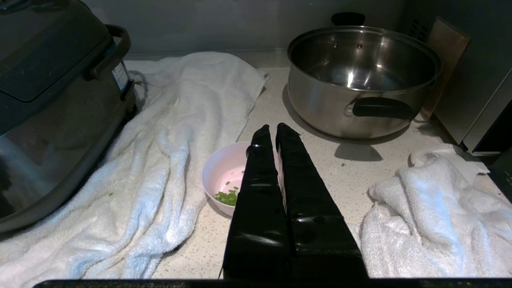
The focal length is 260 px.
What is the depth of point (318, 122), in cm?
40.3
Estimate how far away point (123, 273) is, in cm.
26.8
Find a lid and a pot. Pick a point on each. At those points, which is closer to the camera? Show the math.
Lid: pixel (52, 30), depth: about 30.5 cm
Pot: pixel (365, 70), depth: about 48.4 cm
Compare the depths: 30.5 < 48.4
Closer to the camera: lid
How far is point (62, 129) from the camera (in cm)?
31.2
